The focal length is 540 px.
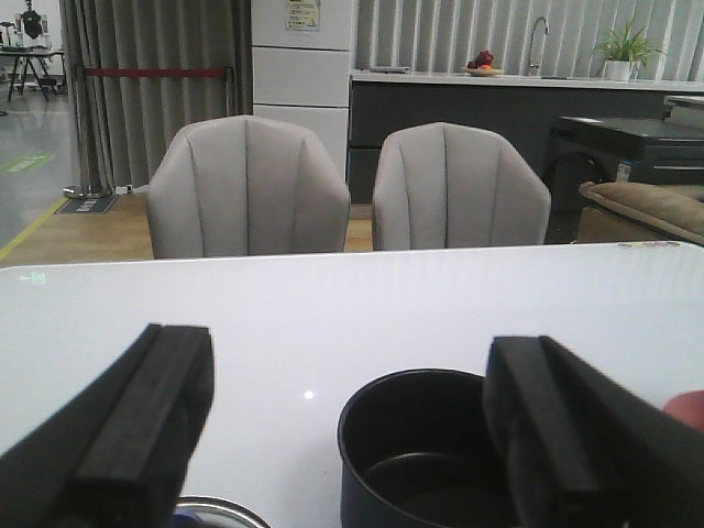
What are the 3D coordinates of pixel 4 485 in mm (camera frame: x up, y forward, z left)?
(-30, 67, 43)

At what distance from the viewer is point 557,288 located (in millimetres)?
864

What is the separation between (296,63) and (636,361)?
267.9 centimetres

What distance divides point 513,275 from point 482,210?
546 millimetres

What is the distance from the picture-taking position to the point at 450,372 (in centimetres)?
46.2

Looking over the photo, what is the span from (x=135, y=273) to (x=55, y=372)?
0.265 meters

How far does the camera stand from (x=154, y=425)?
7.9cm

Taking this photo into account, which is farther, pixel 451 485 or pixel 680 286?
pixel 680 286

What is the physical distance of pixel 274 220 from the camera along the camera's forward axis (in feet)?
4.491

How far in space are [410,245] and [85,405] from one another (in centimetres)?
134.7

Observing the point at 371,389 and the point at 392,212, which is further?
the point at 392,212

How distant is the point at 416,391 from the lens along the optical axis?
0.468 meters

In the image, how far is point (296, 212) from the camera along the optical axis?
4.451 ft

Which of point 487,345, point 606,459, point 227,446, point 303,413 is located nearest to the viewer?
point 606,459

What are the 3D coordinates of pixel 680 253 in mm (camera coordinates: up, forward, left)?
(-27, 1047, -630)

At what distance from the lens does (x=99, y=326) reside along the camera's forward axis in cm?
68.5

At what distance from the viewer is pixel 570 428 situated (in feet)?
0.269

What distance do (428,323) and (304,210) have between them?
67.7 centimetres

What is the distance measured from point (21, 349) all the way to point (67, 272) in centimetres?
22.2

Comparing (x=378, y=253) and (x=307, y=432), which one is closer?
(x=307, y=432)

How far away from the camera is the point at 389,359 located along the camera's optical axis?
2.125 feet

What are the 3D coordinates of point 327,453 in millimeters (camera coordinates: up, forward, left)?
(-194, 490, 23)

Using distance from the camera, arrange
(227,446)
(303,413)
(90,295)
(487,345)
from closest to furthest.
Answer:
(227,446), (303,413), (487,345), (90,295)
